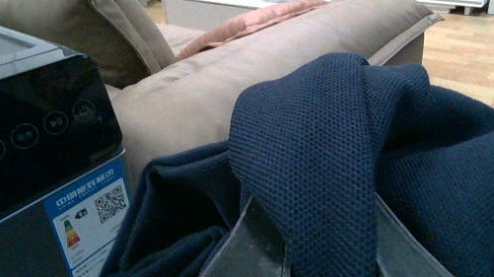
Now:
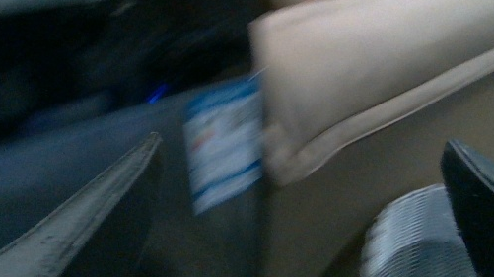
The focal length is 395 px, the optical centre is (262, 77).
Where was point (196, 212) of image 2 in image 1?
out of view
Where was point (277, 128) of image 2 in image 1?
hidden
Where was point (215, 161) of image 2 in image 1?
[97, 253]
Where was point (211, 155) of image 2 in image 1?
[92, 247]
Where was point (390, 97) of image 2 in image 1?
hidden
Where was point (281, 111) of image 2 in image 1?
hidden
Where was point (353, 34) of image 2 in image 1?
[223, 84]
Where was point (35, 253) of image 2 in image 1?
on the gripper
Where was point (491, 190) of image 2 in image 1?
on the gripper
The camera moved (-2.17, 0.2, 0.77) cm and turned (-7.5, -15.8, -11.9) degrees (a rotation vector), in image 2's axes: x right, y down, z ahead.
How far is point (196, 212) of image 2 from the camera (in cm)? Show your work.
Same point in image 1: out of view, so can't triangulate
Estimated depth ≈ 40.9 cm
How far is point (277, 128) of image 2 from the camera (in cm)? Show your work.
Same point in image 1: hidden, so can't triangulate
Estimated depth ≈ 45.7 cm
